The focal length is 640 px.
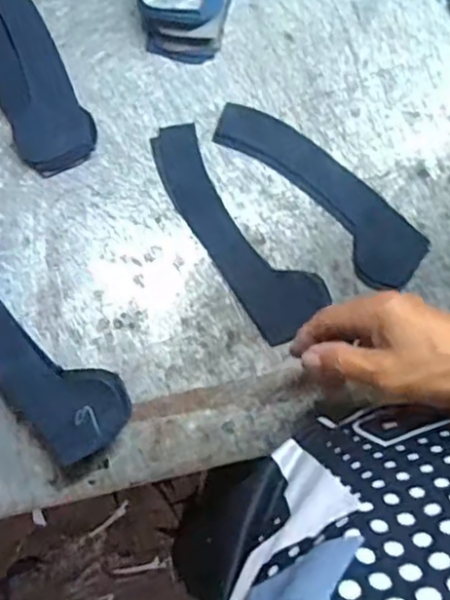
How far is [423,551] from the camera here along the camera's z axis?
30.7cm

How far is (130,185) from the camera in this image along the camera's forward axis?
1.801 feet

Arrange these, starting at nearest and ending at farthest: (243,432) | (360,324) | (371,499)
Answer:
(371,499) → (360,324) → (243,432)

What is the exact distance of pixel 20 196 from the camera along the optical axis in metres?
0.541

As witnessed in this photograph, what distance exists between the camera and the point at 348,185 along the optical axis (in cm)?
55.0

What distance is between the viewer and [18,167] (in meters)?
0.546

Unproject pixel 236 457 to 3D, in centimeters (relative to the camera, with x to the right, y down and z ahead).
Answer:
(0.8, 12.3, 51.2)

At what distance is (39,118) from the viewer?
1.777 feet

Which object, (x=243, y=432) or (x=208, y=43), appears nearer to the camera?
(x=243, y=432)

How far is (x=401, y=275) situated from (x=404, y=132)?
0.423 ft

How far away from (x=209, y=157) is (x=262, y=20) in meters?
0.144

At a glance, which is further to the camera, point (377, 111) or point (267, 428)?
point (377, 111)

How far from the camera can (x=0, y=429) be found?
497 mm

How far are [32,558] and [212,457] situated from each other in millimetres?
985

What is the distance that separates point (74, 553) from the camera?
132.1 cm

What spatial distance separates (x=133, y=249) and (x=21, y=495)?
0.699ft

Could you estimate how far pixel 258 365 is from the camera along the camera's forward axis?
52.4 cm

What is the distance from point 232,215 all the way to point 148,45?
18.1 cm

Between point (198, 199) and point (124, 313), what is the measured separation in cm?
11.7

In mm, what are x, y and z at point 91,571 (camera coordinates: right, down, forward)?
(-275, 553, 1321)

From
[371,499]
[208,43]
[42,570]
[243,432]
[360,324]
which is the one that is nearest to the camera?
[371,499]

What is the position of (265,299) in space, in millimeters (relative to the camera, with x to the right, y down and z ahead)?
(33, -1, 533)

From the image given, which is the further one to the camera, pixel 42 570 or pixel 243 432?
pixel 42 570
